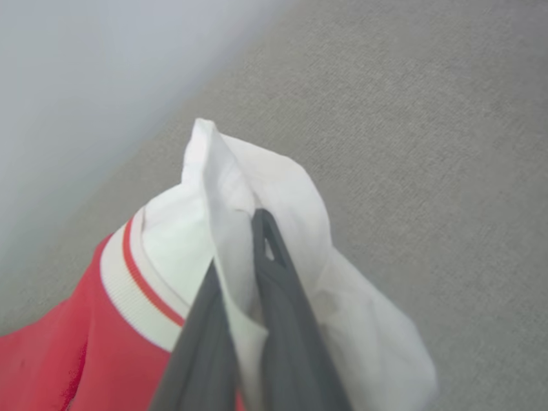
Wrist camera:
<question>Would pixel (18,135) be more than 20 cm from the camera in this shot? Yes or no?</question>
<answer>yes</answer>
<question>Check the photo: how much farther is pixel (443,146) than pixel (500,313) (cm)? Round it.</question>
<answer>5</answer>
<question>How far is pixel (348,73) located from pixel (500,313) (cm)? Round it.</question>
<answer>24</answer>
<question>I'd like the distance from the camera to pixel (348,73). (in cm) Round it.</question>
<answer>31</answer>
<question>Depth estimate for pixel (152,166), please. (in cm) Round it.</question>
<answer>32</answer>
